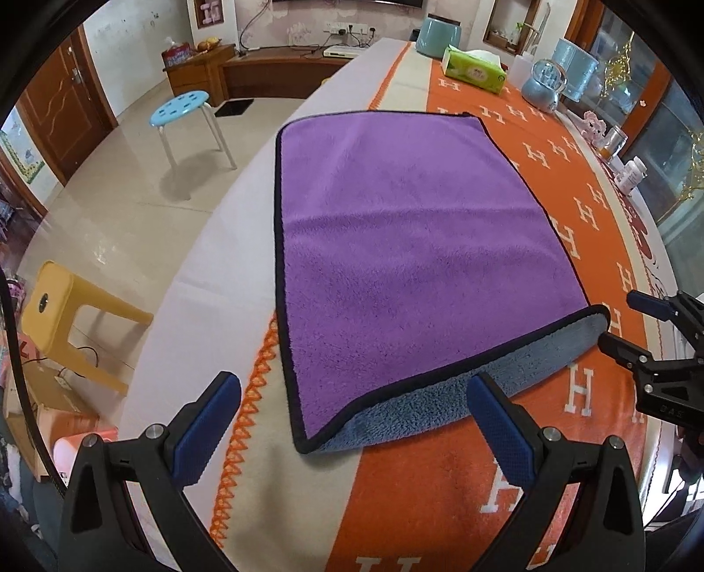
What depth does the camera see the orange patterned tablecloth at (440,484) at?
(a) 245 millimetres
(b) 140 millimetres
b
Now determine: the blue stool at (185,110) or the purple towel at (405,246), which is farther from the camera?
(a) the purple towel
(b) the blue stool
b
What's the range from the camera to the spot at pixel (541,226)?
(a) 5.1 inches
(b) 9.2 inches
b
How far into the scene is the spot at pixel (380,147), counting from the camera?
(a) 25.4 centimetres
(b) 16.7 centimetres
a
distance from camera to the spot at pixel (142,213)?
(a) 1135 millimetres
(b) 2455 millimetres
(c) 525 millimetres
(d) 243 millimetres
a
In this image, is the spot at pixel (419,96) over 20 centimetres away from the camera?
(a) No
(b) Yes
b
